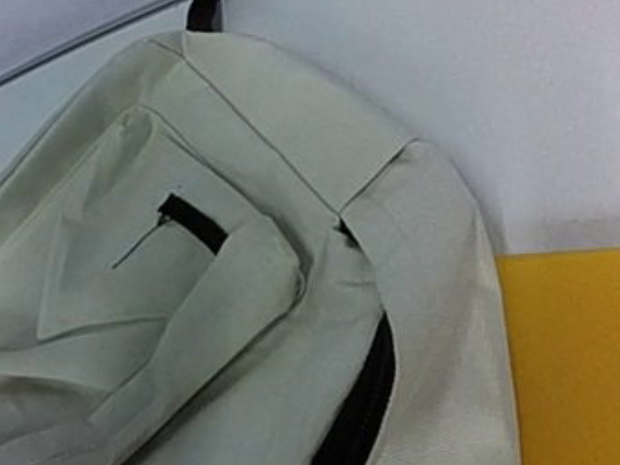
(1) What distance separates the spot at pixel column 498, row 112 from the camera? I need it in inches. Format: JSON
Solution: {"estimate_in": 12.7}
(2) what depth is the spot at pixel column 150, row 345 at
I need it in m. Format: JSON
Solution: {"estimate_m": 0.288}
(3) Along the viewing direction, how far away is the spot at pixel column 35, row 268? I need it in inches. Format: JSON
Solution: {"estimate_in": 13.5}
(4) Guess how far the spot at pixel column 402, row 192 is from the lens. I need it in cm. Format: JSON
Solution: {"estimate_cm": 27.4}
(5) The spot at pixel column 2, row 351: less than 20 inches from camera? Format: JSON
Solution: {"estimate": true}
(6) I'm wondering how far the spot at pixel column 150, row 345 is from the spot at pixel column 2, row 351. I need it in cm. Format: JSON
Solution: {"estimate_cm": 9.9}
